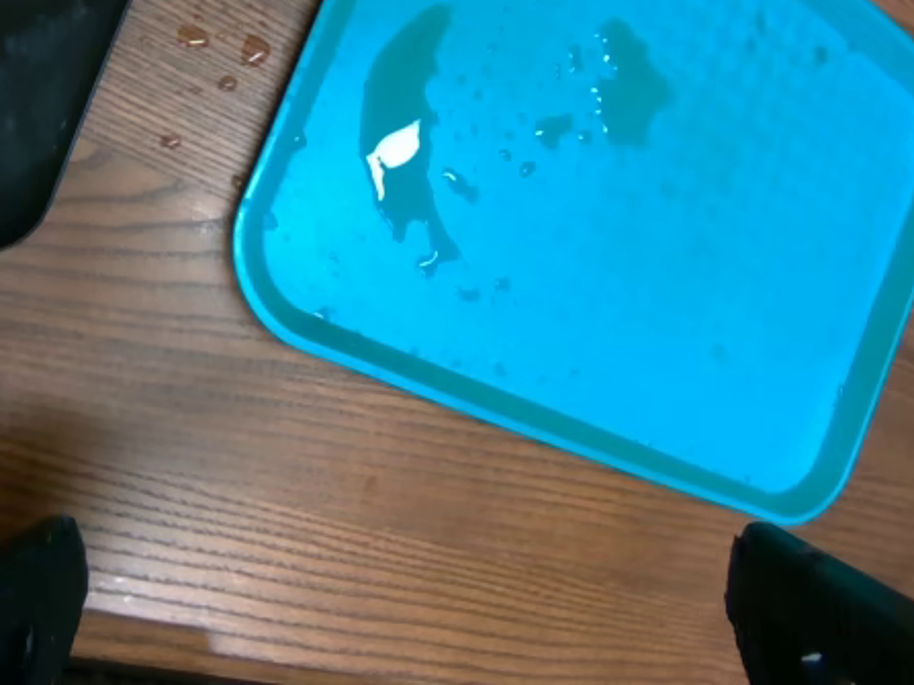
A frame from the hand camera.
Question: How much distance separates the camera from the tray at (606, 180)?
[A] 12 centimeters
[B] 20 centimeters
[C] 7 centimeters
[D] 34 centimeters
Answer: D

Question: Relative to my fingertips, how far to the side is the tray at (606, 180)?
[A] left 10 centimeters
[B] right 10 centimeters
Answer: B

